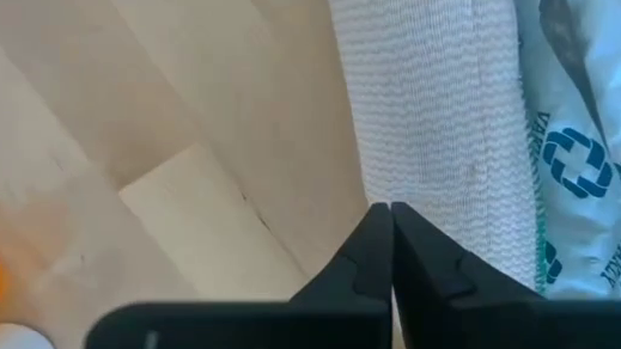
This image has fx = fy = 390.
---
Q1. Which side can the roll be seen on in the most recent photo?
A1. Right

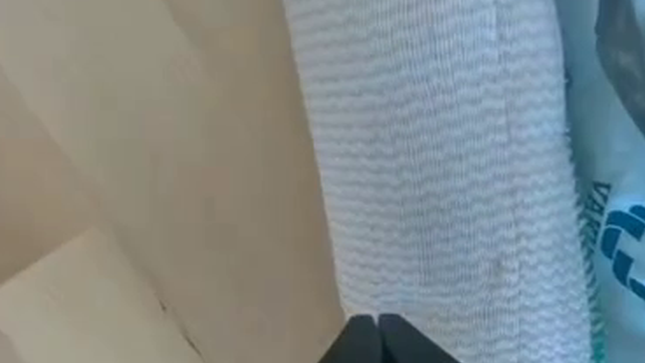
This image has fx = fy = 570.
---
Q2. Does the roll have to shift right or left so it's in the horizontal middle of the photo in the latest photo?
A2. Left

